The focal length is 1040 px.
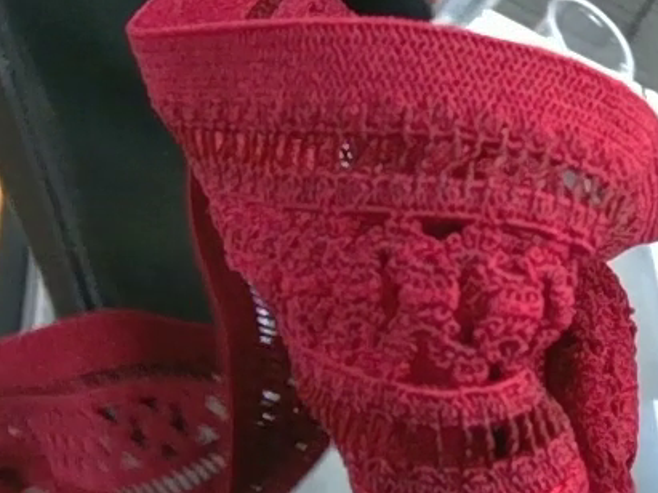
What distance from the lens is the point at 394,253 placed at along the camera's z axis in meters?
0.068

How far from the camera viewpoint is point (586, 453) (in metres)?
0.074

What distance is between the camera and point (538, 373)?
0.072 m

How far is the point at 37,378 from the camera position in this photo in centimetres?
13.7

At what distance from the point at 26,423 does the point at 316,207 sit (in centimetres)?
8.2

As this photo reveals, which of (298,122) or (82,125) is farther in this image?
(82,125)

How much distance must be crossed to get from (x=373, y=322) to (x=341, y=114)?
0.013 m

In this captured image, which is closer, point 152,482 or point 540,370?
point 540,370

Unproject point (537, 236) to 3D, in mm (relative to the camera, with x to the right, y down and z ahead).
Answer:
(14, -1, 69)

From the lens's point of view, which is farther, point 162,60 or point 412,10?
point 412,10

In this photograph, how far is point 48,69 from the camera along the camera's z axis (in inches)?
5.79

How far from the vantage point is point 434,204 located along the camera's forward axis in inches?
2.63

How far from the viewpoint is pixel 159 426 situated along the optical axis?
0.134 meters

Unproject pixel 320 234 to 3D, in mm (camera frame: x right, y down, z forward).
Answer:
(0, -1, 70)

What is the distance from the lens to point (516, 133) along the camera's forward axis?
65 mm

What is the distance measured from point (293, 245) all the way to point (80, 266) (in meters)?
0.072

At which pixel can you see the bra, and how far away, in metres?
(452, 311), 0.068 metres
